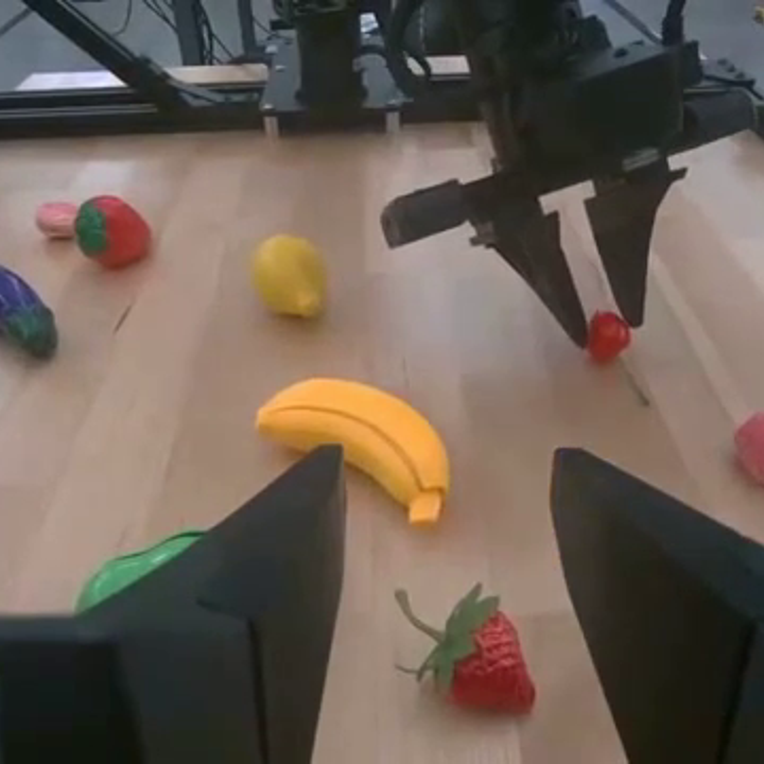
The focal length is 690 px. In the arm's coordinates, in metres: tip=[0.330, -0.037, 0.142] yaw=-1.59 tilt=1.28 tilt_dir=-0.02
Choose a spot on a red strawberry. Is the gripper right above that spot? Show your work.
Red strawberry: at (478, 667)
Spot straight below the gripper: below the picture
Gap right in the picture ≈ 0.021 m
Gap up in the picture ≈ 0.043 m
Picture right, in the arm's axes = (cos(yaw), sin(yaw)) = (cos(-1.59), sin(-1.59)) = (-0.019, -1.000)
Picture up, in the arm's axes = (-sin(yaw), cos(yaw)) = (1.000, -0.019)
Move = gap right × picture right + gap up × picture up = 0.021 × (-0.019, -1.000) + 0.043 × (1.000, -0.019) = (0.043, -0.022) m
New position = tip + move = (0.330, -0.037) + (0.043, -0.022) = (0.373, -0.059) m
Distance to move = √(0.043² + (-0.022)²) = 0.048 m
Lined up (within 0.02 m)? 0.048 ≥ 0.02, so no
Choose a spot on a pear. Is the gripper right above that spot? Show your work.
Pear: at (285, 268)
Spot straight below the gripper: below the picture
Gap right in the picture ≈ -0.061 m
Gap up in the picture ≈ 0.268 m
Picture right, in the arm's axes = (cos(yaw), sin(yaw)) = (cos(-1.59), sin(-1.59)) = (-0.019, -1.000)
Picture up, in the arm's axes = (-sin(yaw), cos(yaw)) = (1.000, -0.019)
Move = gap right × picture right + gap up × picture up = -0.061 × (-0.019, -1.000) + 0.268 × (1.000, -0.019) = (0.269, 0.056) m
New position = tip + move = (0.330, -0.037) + (0.269, 0.056) = (0.599, 0.019) m
Distance to move = √(0.269² + 0.056²) = 0.275 m
Lined up (within 0.02 m)? 0.275 ≥ 0.02, so no
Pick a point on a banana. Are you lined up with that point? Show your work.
Banana: at (342, 412)
Spot straight below the gripper: below the picture
Gap right in the picture ≈ -0.025 m
Gap up in the picture ≈ 0.155 m
Picture right, in the arm's axes = (cos(yaw), sin(yaw)) = (cos(-1.59), sin(-1.59)) = (-0.019, -1.000)
Picture up, in the arm's axes = (-sin(yaw), cos(yaw)) = (1.000, -0.019)
Move = gap right × picture right + gap up × picture up = -0.025 × (-0.019, -1.000) + 0.155 × (1.000, -0.019) = (0.155, 0.022) m
New position = tip + move = (0.330, -0.037) + (0.155, 0.022) = (0.485, -0.015) m
Distance to move = √(0.155² + 0.022²) = 0.157 m
Lined up (within 0.02 m)? 0.157 ≥ 0.02, so no
